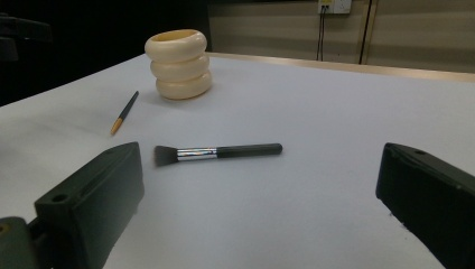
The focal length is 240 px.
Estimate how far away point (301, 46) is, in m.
1.52
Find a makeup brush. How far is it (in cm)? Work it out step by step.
Pixel: (168, 155)
Edge pixels: (155, 156), (278, 153)
Size in pixels = sqrt((278 - 155)^2 + (156 - 153)^2) = 123 px
Physical size: about 14.3 cm
Depth = focal length * physical size / size in pixels = 240 * 14.3 / 123 = 27.9 cm
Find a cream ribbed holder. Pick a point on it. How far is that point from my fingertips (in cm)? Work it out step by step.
Where the fingertips would meet: at (256, 148), depth: about 11.2 cm
Cream ribbed holder: at (175, 47), depth: about 36.9 cm
Forward = object depth - fingertip depth = 36.9 - 11.2 = 25.7 cm
Right of the fingertips: about -10.3 cm
Down from the fingertips: about -13.8 cm
Total distance = sqrt(forward^2 + right^2 + down^2) = sqrt(25.7^2 + (-10.3)^2 + (-13.8)^2) = 30.9 cm
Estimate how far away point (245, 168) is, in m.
0.26
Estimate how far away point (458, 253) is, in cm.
6.3
